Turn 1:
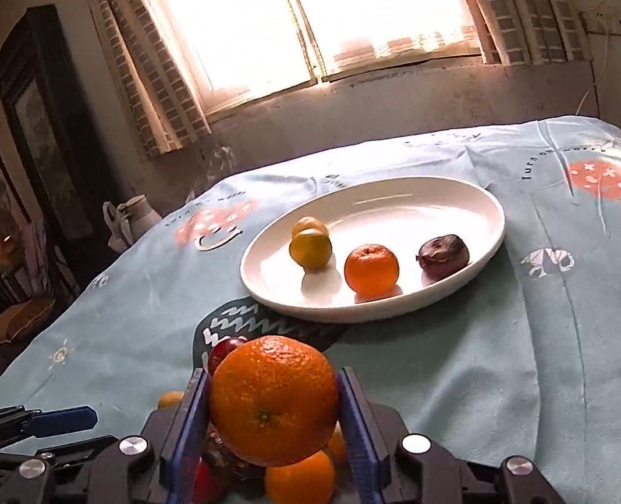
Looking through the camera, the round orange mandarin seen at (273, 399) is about 95 mm away.
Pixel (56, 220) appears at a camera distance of 1596 mm.
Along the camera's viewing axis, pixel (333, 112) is 1140 mm out.
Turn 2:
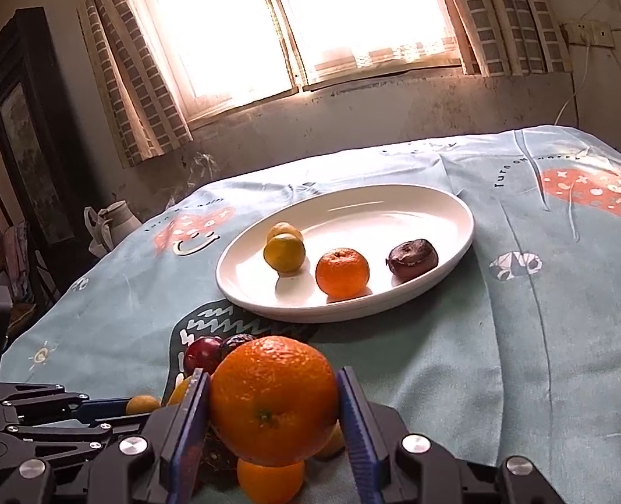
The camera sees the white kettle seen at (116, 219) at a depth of 1050 mm.
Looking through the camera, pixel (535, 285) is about 227 mm away.
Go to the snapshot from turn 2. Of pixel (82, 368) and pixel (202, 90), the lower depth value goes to pixel (82, 368).
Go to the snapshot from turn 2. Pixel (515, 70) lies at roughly 741 mm from the camera.
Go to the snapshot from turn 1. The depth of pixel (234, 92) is 1217 mm.
